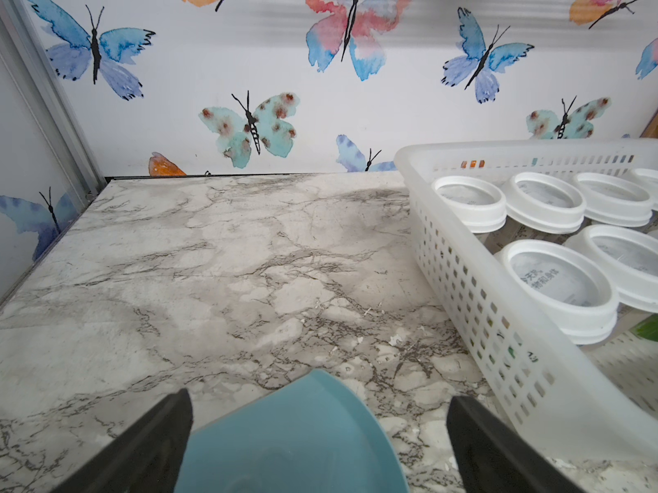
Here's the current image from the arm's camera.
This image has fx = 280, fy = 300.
By my estimate, pixel (599,279) is 17 cm from the camera.
In camera coordinates, pixel (433,126) has a depth of 48 cm.
Of pixel (27,154) and pixel (550,277), the shallower in depth is pixel (550,277).
Of the pair pixel (330,34) and pixel (122,309), the one farther out is pixel (330,34).
